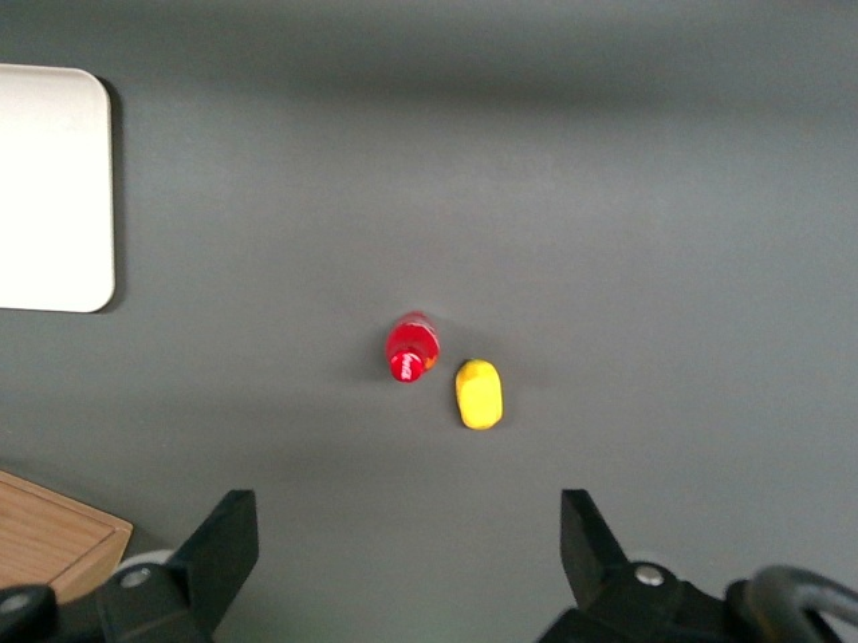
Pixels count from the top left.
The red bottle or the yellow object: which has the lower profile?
The yellow object.
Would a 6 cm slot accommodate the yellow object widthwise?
Yes.
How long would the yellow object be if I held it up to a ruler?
7.7 cm.
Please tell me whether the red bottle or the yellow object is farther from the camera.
The yellow object.
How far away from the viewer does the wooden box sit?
55.5 cm.
